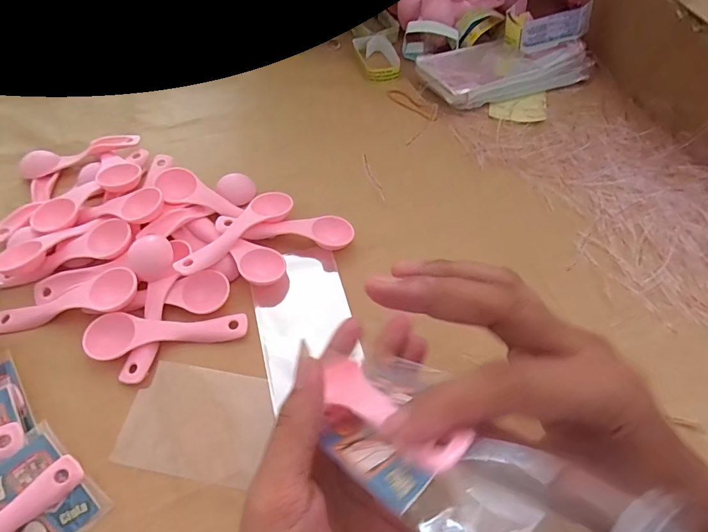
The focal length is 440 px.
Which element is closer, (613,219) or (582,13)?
(613,219)

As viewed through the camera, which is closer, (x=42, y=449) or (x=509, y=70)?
(x=42, y=449)

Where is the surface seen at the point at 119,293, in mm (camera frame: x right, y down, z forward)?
(-173, 21, 322)

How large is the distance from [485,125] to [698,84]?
0.200 meters

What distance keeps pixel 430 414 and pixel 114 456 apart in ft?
0.734

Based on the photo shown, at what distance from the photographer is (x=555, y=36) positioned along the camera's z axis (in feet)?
1.603

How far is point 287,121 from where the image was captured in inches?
18.71

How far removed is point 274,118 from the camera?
0.478 metres

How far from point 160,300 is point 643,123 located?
514mm

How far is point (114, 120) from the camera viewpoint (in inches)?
18.13

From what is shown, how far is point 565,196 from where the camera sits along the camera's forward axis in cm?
41.0

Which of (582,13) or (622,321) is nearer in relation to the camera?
(622,321)

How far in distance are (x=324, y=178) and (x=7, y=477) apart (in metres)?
0.320

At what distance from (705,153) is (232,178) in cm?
45.9

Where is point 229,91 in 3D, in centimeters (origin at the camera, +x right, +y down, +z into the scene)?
(-14.2, -19.8, 49.6)

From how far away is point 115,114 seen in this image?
1.528ft

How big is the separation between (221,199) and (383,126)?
0.190m

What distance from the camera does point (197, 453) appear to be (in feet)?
0.926

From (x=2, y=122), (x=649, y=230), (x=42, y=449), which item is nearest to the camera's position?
(x=42, y=449)

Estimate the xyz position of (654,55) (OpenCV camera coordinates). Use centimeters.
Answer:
(31.4, -21.9, 45.6)

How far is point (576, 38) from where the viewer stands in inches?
19.43

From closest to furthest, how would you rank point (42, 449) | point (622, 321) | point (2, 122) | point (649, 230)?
point (42, 449)
point (622, 321)
point (649, 230)
point (2, 122)

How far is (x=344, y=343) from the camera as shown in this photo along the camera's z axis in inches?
11.00
